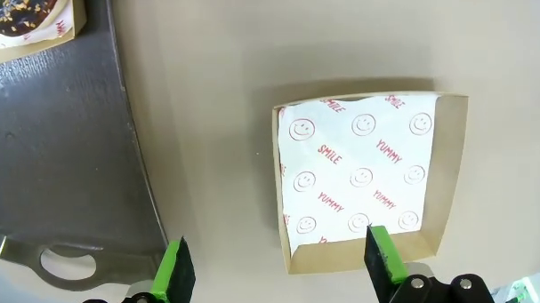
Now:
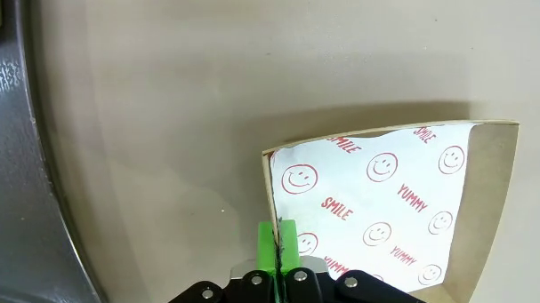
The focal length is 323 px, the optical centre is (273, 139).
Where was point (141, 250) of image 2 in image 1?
[194, 188]
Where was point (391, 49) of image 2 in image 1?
[374, 38]
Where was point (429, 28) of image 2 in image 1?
[402, 21]
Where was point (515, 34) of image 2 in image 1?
[479, 22]
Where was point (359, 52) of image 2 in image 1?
[350, 41]
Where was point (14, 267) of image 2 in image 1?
[83, 213]
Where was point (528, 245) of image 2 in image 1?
[512, 202]
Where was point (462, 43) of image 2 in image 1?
[430, 31]
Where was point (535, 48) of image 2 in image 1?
[500, 32]
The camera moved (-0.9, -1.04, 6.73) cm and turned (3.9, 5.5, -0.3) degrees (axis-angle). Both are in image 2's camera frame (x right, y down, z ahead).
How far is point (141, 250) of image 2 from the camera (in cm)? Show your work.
In image 1: (194, 188)
Lens distortion: too large to triangulate
Estimated depth ≈ 17.3 cm
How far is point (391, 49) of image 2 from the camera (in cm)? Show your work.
In image 1: (374, 38)
Lens distortion: too large to triangulate
Estimated depth ≈ 14.4 cm
